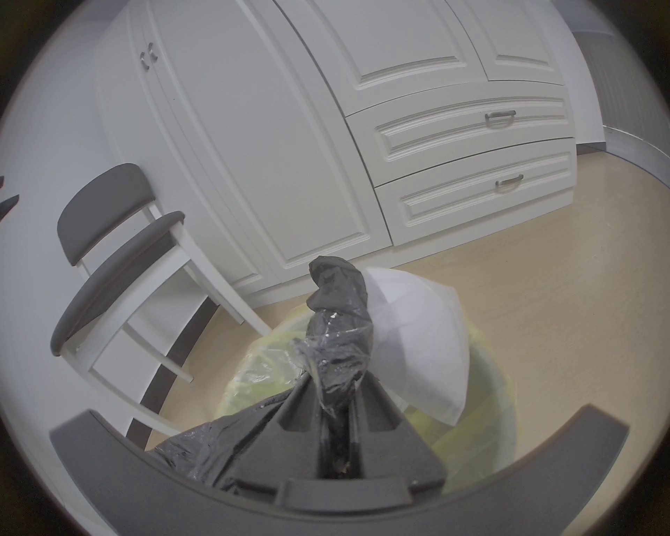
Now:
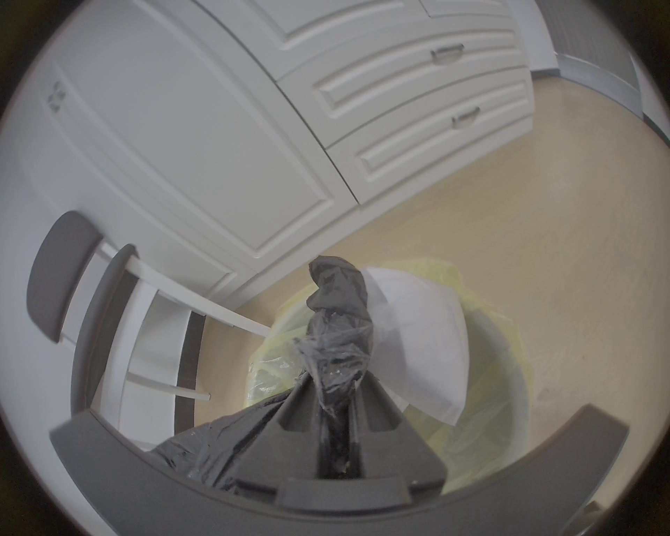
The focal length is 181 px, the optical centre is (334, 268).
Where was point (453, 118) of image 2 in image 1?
[497, 182]
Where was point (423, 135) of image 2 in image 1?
[466, 194]
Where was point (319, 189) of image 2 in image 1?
[360, 222]
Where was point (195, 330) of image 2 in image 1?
[203, 316]
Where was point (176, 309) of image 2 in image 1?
[194, 289]
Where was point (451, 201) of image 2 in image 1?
[481, 261]
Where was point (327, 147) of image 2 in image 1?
[376, 186]
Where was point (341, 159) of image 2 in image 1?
[386, 200]
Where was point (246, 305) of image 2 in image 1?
[262, 309]
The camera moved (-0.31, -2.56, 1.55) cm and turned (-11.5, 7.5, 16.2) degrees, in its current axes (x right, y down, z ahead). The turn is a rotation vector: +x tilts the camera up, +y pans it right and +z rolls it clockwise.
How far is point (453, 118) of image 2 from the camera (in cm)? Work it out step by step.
Same point in image 1: (497, 182)
Lens distortion: too large to triangulate
Depth ≈ 34.3 cm
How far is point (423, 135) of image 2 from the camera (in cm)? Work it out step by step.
Same point in image 1: (466, 194)
Lens distortion: too large to triangulate
Depth ≈ 37.6 cm
